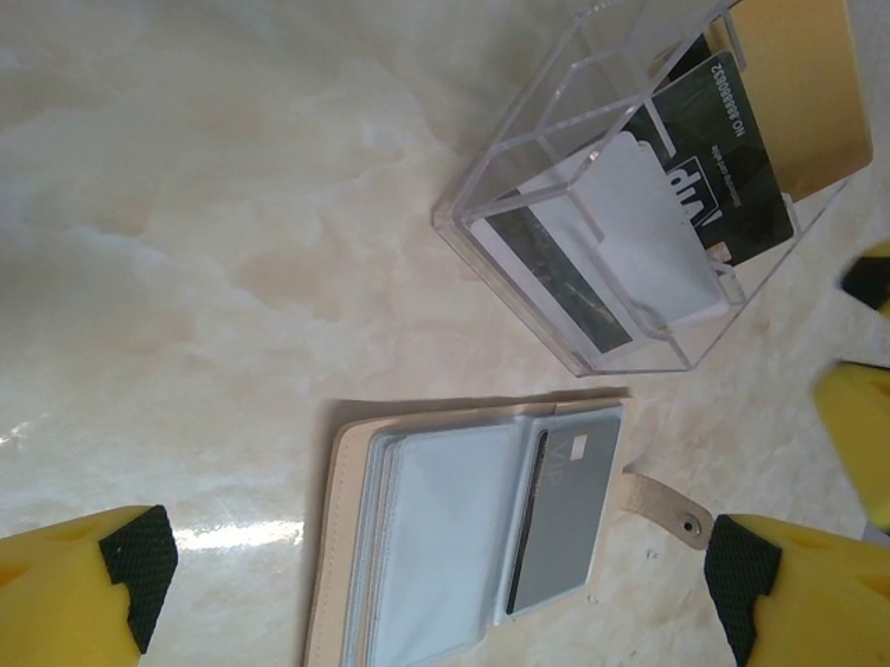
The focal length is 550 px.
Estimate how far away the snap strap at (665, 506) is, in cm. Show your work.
True size ≈ 1.9 cm
Endpoints: (657, 523), (674, 491)
Size in pixels = √((674 - 657)² + (523 - 491)²) = 36 px
Depth = focal length × true size / size in pixels = 550 × 1.9 / 36 = 29.0 cm
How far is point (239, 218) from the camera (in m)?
0.144
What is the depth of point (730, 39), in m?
0.164
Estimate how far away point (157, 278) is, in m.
0.136
